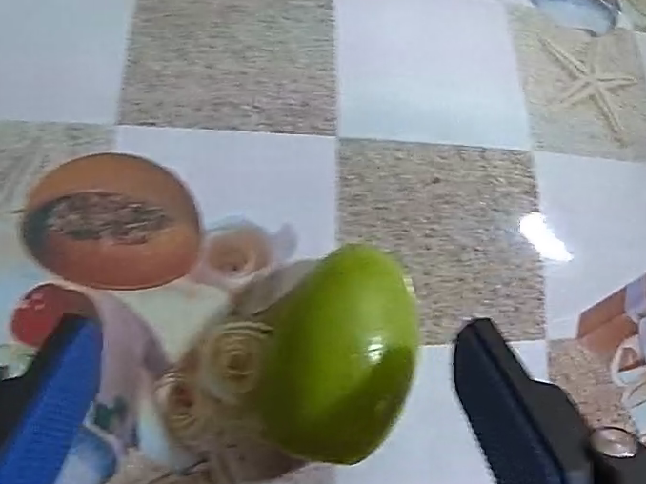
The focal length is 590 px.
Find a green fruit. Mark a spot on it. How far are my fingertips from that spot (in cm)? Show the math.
Where the fingertips would meet: at (270, 317), depth ≈ 13.1 cm
Green fruit: at (337, 369), depth ≈ 12.3 cm
Forward = object depth − fingertip depth = 12.3 − 13.1 = -0.8 cm
Right of the fingertips ≈ 1.5 cm
Down from the fingertips ≈ 1.0 cm
Straight-line distance = √(forward² + right² + down²) = √((-0.8)² + 1.5² + 1.0²) = 2.0 cm
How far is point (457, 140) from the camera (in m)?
0.18
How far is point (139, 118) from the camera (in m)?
0.17
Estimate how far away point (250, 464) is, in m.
0.14
